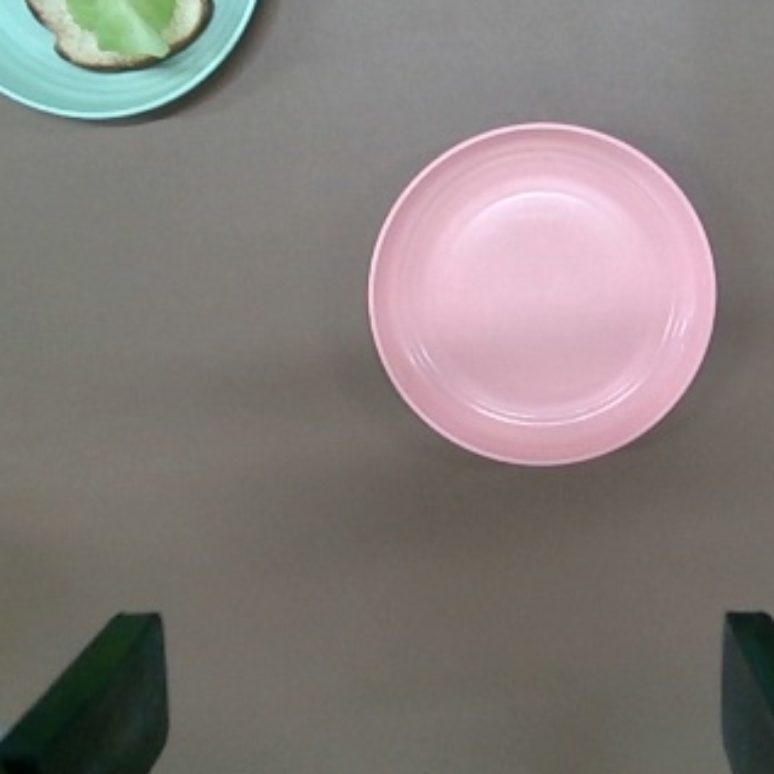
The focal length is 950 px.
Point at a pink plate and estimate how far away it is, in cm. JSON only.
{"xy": [545, 294], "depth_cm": 56.3}
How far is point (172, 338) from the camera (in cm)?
56.9
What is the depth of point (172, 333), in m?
0.57
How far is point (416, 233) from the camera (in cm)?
54.8
